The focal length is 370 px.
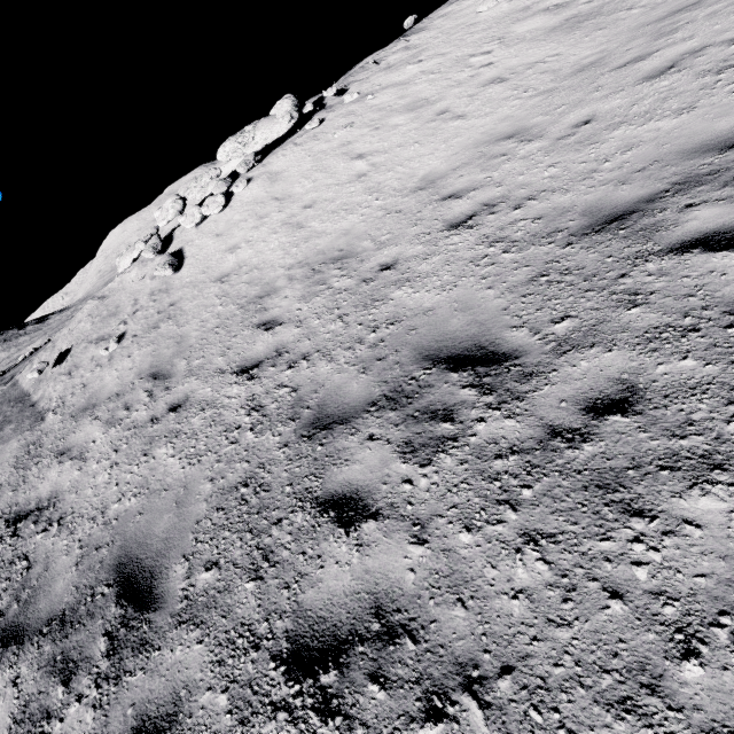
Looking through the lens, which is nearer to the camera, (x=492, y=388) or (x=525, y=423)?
(x=525, y=423)

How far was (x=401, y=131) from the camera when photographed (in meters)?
9.56

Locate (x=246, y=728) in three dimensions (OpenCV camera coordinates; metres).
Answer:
(-0.78, 2.34, 2.37)

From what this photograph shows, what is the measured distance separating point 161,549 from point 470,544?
3306 millimetres

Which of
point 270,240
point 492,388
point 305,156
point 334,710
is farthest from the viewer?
point 305,156

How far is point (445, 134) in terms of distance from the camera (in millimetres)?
8570

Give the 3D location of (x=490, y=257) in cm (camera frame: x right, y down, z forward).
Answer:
(169, -150, 504)

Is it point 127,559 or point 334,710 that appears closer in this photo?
point 334,710

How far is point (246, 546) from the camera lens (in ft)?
11.3

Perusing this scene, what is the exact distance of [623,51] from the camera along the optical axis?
724cm

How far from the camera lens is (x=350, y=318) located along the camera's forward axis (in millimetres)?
5609

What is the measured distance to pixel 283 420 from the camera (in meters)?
4.62

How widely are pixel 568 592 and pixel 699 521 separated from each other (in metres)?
0.83

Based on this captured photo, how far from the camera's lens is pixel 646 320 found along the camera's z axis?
10.3 ft

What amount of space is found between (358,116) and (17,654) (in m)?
13.5

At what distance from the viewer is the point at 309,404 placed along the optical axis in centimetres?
463

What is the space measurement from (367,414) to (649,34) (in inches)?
371

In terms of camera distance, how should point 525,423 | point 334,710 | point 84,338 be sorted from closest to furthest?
point 334,710 → point 525,423 → point 84,338

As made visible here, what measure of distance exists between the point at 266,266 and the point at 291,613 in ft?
23.4

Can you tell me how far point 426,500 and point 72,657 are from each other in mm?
3628

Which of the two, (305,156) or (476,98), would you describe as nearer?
(476,98)

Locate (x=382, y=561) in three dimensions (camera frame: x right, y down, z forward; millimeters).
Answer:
(116, 1462, 2760)

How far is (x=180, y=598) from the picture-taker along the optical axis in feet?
11.0
